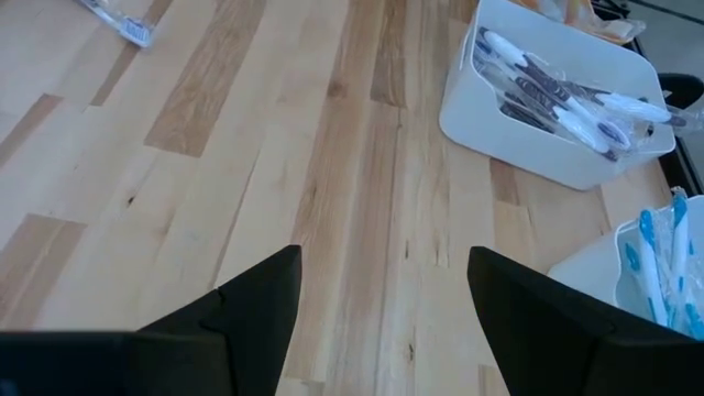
Q1. does the gripper need to shift right to line up with the white bin at (x=595, y=61)
Return a boolean.
A1. true

Q2. How far the fingers are from the toothbrush at (x=512, y=54), in inches?
A2. I'd put it at 13.0 inches.

Q3. How far should I advance the hand so its fingertips are level with the white bin at (x=595, y=61), in inches?
A3. Roughly 12.3 inches.

